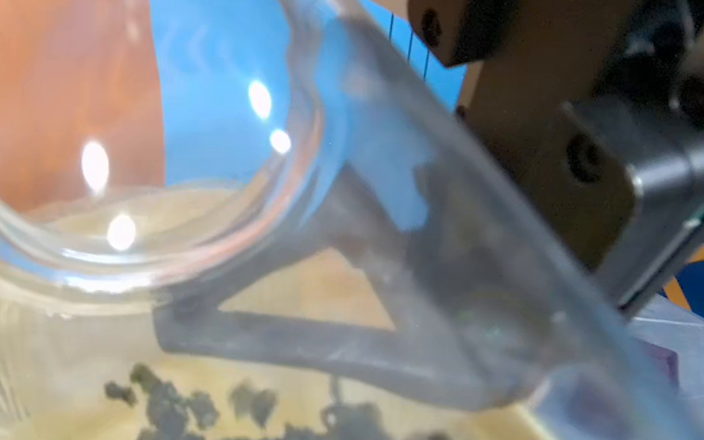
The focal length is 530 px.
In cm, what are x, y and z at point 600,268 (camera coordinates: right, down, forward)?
(3.7, 0.7, 9.2)

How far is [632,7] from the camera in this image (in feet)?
0.276

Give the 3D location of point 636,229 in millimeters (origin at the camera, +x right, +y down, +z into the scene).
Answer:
(39, 1, 86)

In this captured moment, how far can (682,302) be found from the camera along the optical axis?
2.609 feet

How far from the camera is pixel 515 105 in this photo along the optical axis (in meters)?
0.107

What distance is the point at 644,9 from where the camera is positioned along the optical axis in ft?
0.284

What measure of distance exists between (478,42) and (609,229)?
4.2cm

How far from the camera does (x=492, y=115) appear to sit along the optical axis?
113 mm

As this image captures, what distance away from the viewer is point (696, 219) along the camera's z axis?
9.1 cm

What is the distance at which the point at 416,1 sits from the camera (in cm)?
11.8

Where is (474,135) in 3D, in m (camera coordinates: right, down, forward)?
(0.023, -0.016, 0.119)

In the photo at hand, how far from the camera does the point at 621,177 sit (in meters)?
0.084

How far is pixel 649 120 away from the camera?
87 millimetres
